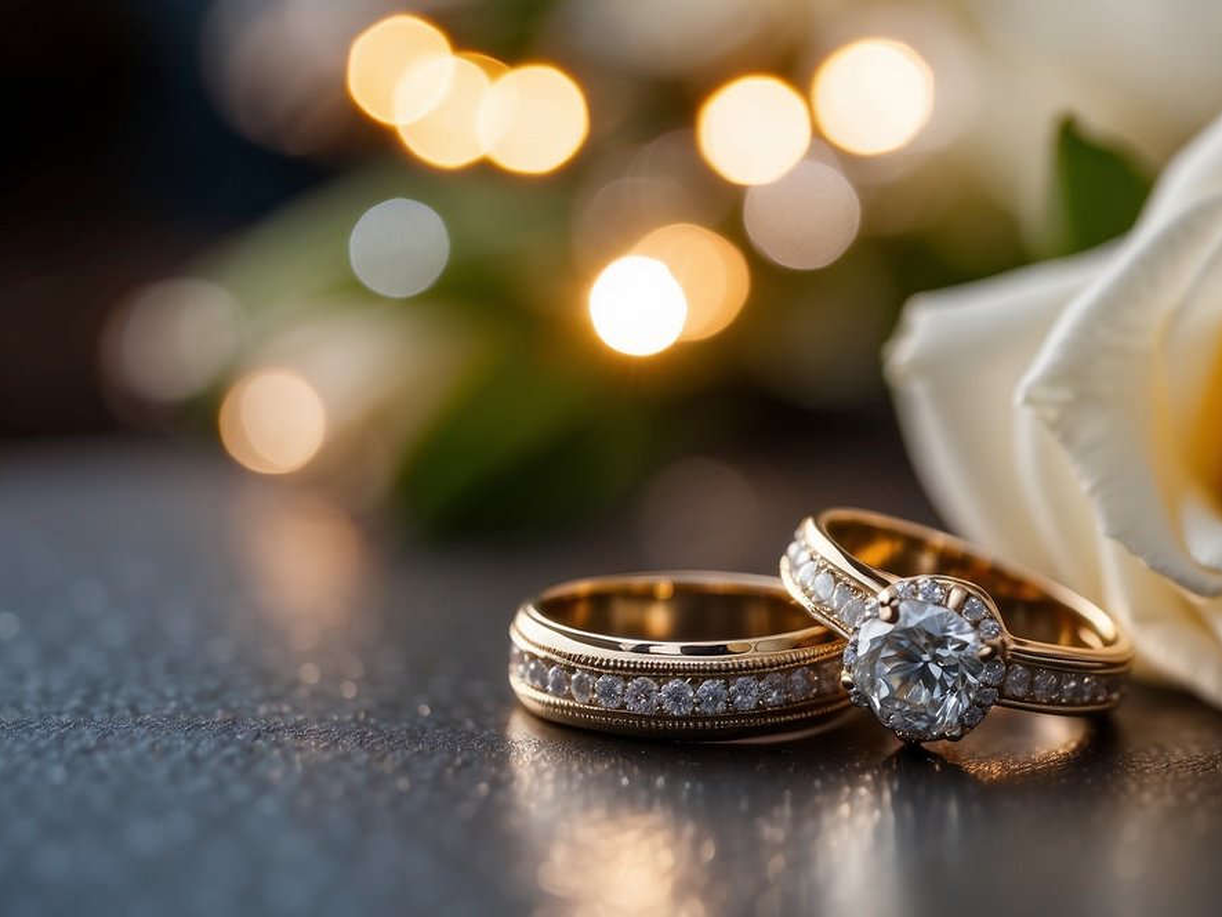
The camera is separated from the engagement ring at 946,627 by 136 mm.
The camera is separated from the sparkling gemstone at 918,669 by 135 mm.
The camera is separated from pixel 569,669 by 140 mm.
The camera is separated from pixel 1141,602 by 142 mm.
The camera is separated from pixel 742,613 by 170 mm.
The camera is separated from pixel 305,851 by 120 mm.
